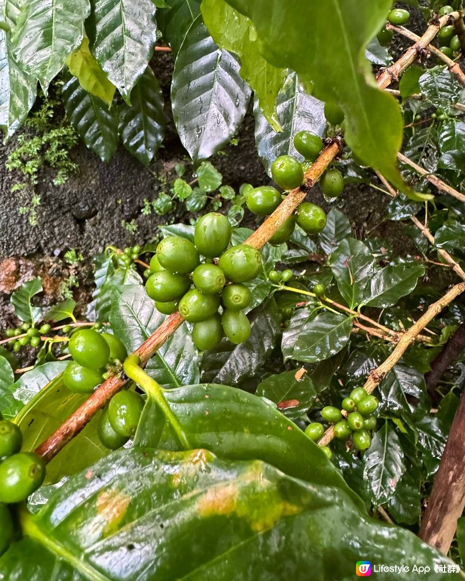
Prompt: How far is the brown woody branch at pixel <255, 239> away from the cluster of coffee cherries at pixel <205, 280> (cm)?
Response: 2.8

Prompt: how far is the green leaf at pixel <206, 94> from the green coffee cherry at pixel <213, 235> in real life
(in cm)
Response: 16.5

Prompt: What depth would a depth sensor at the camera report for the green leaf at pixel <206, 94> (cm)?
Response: 31.2

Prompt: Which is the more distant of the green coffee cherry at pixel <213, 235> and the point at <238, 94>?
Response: point at <238, 94>

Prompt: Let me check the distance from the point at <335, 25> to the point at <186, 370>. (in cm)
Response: 18.8

